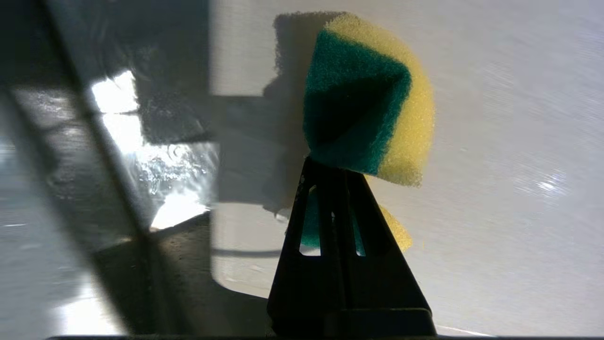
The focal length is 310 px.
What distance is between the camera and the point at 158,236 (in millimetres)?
374

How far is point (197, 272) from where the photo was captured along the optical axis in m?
0.33

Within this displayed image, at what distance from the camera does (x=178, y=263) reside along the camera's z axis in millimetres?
348
